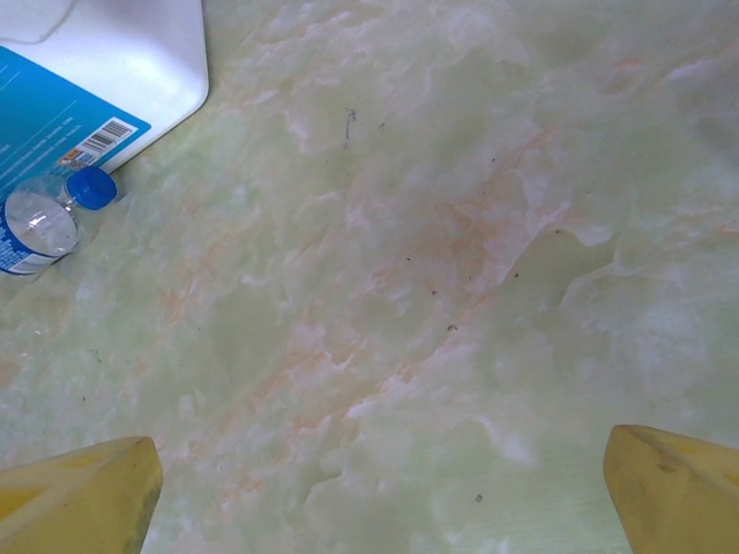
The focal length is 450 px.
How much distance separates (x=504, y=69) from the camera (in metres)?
0.223

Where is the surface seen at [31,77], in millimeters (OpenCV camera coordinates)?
(-209, -123, 273)

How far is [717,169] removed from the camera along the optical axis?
0.170 m

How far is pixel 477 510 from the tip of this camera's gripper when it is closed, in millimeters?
116

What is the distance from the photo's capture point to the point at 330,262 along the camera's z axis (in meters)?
0.249

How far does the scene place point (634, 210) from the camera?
0.181m

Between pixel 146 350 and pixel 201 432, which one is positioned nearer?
pixel 201 432

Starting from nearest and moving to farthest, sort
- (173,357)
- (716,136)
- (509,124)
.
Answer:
(716,136) < (509,124) < (173,357)

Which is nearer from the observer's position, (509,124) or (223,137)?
(509,124)

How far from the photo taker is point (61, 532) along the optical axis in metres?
0.067

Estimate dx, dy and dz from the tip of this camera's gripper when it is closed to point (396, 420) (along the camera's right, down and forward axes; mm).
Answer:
(9, 30, 117)

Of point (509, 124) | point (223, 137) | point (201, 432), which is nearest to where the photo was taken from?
point (509, 124)

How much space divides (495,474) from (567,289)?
8.2cm

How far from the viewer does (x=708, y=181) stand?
0.170 meters

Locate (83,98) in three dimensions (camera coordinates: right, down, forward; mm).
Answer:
(-193, -119, 296)

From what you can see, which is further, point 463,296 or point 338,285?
point 338,285

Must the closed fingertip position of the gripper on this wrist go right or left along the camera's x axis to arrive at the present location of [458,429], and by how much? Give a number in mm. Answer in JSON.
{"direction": "right", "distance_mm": 36}

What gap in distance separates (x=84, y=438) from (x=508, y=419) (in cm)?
30.1

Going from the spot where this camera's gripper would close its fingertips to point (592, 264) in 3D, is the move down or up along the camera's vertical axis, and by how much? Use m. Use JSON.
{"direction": "up", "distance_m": 0.042}

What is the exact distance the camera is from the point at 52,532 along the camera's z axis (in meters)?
0.065

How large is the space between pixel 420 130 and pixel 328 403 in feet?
0.495

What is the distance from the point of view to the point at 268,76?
1.018 ft

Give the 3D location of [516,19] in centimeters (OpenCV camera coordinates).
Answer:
(7.3, -13.2, 22.6)

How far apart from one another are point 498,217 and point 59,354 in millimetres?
359

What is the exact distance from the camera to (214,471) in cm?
25.5

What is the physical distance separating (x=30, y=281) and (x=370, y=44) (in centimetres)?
37.2
